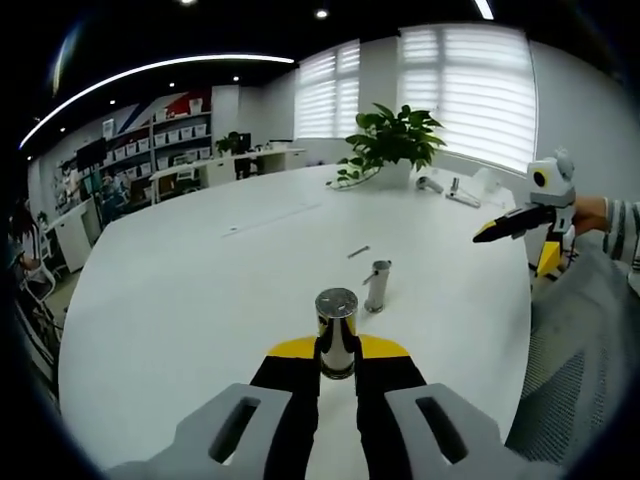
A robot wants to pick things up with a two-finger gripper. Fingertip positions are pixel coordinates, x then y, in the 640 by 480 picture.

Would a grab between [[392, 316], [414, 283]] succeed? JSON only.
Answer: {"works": false, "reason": "misses"}

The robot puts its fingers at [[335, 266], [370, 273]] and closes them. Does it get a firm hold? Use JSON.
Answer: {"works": false, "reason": "misses"}

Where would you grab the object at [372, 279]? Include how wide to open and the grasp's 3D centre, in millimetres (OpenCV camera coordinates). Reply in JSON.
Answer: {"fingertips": [[358, 283], [395, 289]], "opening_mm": 44, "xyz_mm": [50, 49, 243]}

